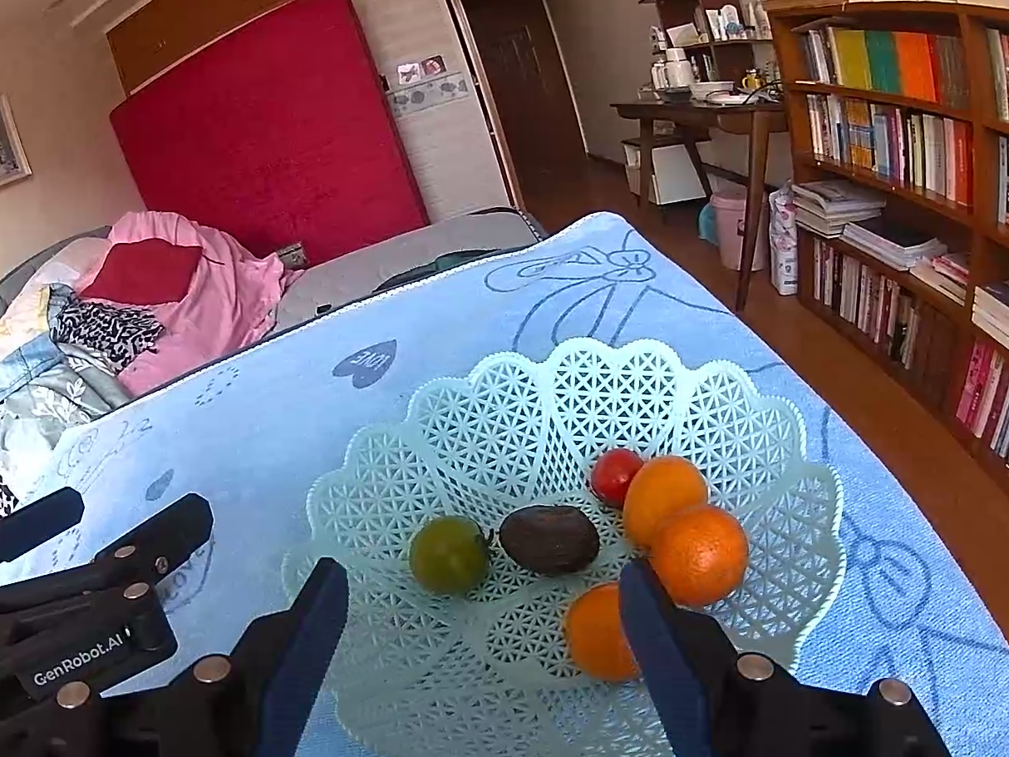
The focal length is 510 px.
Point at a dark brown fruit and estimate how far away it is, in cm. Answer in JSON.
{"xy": [548, 541], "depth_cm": 20.6}
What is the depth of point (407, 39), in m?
2.532
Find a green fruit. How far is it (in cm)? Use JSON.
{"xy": [450, 555], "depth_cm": 21.2}
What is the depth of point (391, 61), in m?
2.609
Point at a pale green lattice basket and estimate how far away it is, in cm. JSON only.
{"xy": [568, 401], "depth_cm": 26.9}
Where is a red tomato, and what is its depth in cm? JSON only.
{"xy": [615, 472], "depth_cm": 23.1}
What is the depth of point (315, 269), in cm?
224.2
